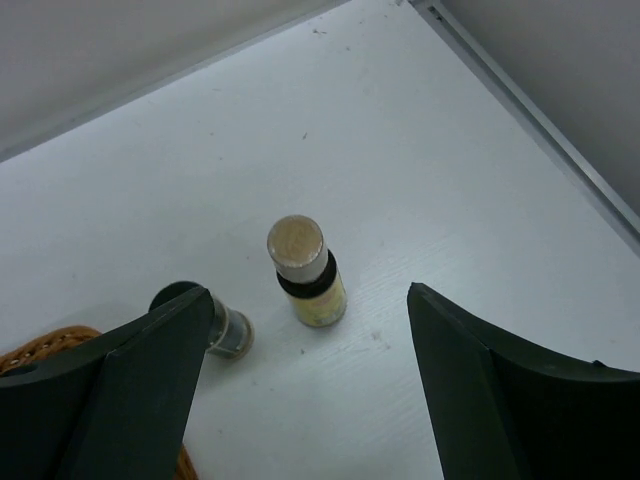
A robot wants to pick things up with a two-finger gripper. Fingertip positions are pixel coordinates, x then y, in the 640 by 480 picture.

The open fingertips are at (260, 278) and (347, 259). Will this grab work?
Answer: Yes

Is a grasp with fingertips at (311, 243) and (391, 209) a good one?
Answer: No

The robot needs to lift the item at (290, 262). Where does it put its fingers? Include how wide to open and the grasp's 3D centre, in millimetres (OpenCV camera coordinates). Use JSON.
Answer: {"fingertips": [[259, 275], [343, 244]], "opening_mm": 49, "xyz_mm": [-11, 9, 219]}

